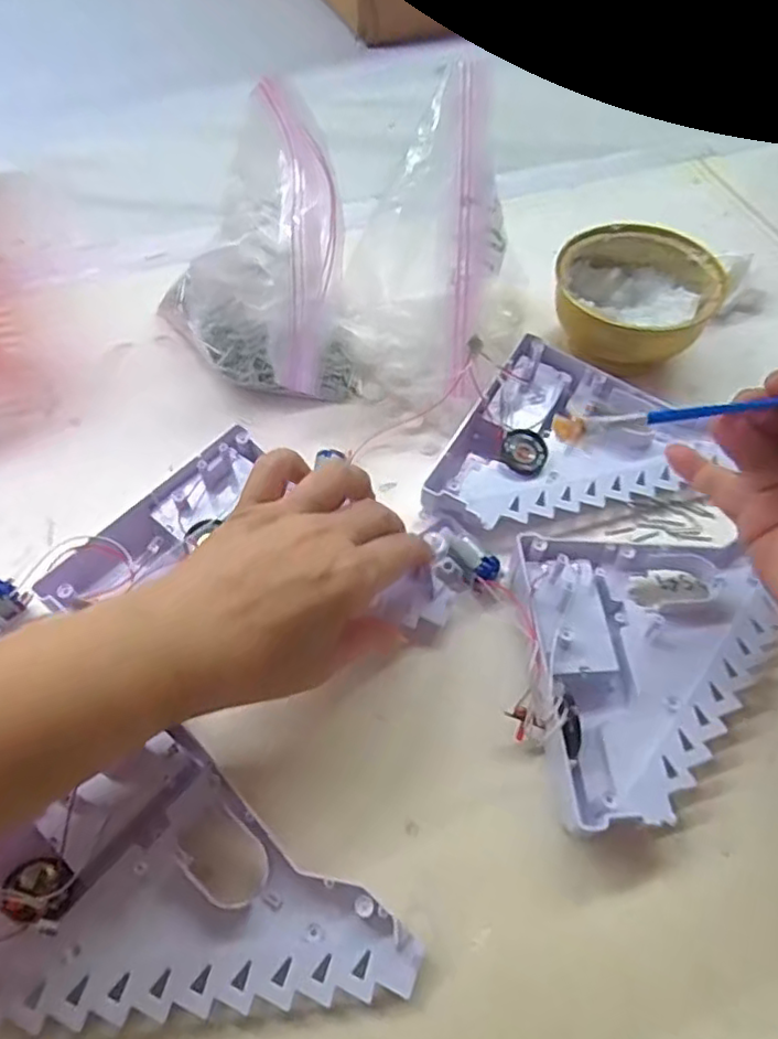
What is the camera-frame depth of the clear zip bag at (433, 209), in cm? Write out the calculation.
Edges: (483, 64), (368, 400)
Actual size across the line of sight ≈ 20.9 cm
Apparent size = √((483 - 368)² + (400 - 64)²) = 355 px
Focal length ≈ 690 px
Depth = focal length · actual size / apparent size = 690 · 20.9 / 355 = 40.6 cm
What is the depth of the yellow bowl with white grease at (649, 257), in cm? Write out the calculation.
Edges: (554, 295), (728, 295)
Actual size across the line of sight ≈ 11.1 cm
Apparent size = 728 - 554 = 174 px
Depth = focal length · actual size / apparent size = 690 · 11.1 / 174 = 44.0 cm
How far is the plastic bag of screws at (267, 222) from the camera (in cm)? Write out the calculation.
Edges: (265, 78), (289, 396)
Actual size across the line of sight ≈ 18.4 cm
Apparent size = √((289 - 265)² + (396 - 78)²) = 319 px
Depth = focal length · actual size / apparent size = 690 · 18.4 / 319 = 39.8 cm
